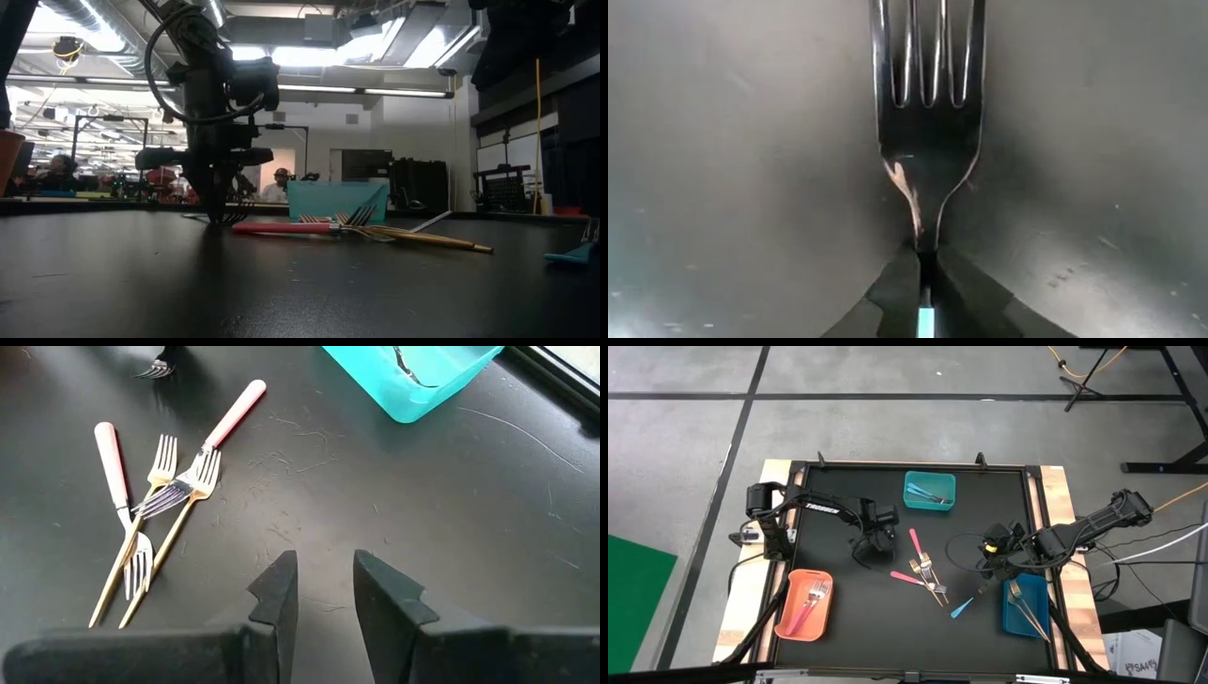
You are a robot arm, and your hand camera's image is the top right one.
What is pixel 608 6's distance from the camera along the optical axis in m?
0.111

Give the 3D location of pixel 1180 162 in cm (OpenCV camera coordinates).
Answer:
(6.8, -0.1, 10.3)

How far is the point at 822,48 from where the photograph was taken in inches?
4.21

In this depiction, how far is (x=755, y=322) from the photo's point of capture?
0.409 ft

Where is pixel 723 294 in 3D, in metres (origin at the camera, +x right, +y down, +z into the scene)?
(-0.060, 0.040, 0.124)

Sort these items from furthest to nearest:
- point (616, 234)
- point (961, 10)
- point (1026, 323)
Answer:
1. point (616, 234)
2. point (961, 10)
3. point (1026, 323)

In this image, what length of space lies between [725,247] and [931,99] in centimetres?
7.8

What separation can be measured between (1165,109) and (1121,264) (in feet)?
0.135

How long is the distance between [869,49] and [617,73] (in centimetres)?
7.6

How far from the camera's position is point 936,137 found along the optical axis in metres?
0.103

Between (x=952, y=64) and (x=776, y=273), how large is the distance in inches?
3.15

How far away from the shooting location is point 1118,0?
0.322 ft

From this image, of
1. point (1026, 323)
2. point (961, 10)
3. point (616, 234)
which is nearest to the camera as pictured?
point (1026, 323)

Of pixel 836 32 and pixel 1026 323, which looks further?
pixel 836 32

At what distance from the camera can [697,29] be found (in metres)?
0.109

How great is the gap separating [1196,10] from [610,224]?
17.4 cm

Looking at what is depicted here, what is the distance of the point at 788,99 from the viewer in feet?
0.362

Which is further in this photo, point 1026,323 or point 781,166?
point 781,166

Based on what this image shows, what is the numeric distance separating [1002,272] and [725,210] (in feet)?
0.277

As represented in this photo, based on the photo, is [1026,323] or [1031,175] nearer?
[1026,323]

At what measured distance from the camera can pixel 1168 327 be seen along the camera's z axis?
0.111 meters

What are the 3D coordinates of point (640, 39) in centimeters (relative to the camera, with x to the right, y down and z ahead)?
(-7.6, -3.7, 11.1)

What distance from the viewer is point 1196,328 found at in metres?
0.111
